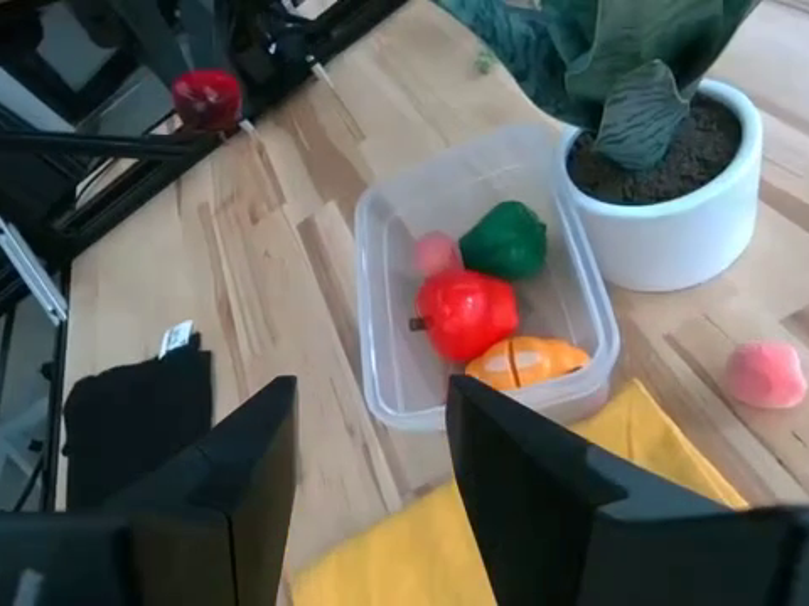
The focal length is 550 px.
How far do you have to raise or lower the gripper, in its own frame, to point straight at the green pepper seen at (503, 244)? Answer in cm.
down 2.9 cm

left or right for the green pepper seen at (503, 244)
right

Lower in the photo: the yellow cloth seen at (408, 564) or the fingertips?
the yellow cloth seen at (408, 564)

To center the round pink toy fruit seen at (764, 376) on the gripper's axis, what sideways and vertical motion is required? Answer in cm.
right 19.0 cm, down 6.3 cm

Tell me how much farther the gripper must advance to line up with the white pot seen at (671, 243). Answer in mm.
174 mm

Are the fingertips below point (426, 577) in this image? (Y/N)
N

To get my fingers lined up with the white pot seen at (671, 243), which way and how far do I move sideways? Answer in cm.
right 16.3 cm

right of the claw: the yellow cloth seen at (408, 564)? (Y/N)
Y

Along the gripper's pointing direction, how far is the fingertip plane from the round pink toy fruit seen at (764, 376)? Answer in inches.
5.0 in

